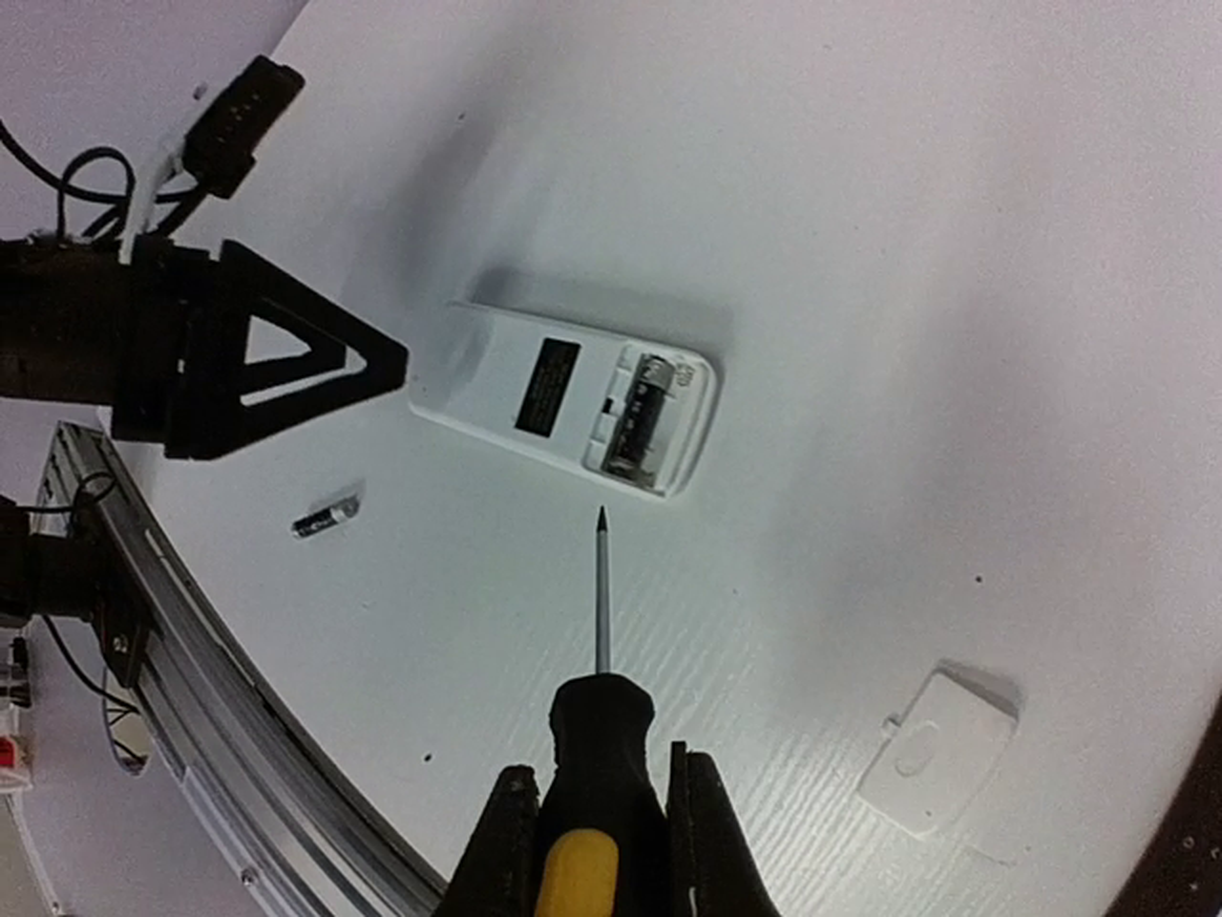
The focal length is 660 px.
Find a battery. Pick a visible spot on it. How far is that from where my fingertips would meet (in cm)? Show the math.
Where the fingertips would meet: at (593, 794), depth ≈ 9.3 cm
Battery: at (655, 373), depth ≈ 23.2 cm
Forward = object depth − fingertip depth = 23.2 − 9.3 = 13.9 cm
Right of the fingertips ≈ 2.1 cm
Down from the fingertips ≈ -8.3 cm
Distance = √(forward² + right² + down²) = √(13.9² + 2.1² + (-8.3)²) = 16.3 cm
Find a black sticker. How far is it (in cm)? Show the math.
Pixel: (558, 354)
Edge pixels: (531, 433), (562, 343)
Size in pixels = √((562 − 531)² + (433 − 343)²) = 95 px
Physical size ≈ 3.6 cm
Depth = focal length × physical size ÷ size in pixels = 660 × 3.6 ÷ 95 = 25.0 cm
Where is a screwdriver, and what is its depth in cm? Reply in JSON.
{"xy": [604, 839], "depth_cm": 7.1}
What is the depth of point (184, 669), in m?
0.35
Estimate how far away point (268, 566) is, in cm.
33.6
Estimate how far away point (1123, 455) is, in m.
0.17
